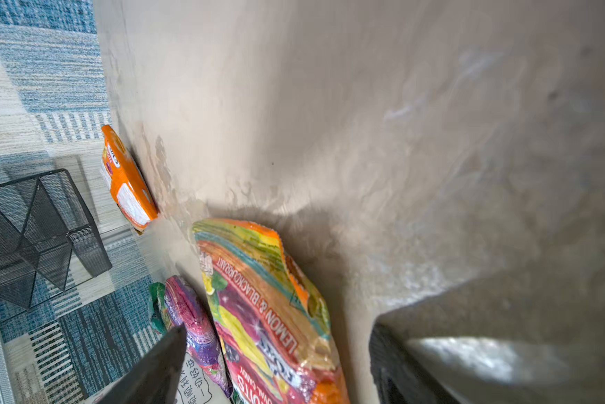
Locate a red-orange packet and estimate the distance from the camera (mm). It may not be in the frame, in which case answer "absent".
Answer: (272, 317), 112 millimetres
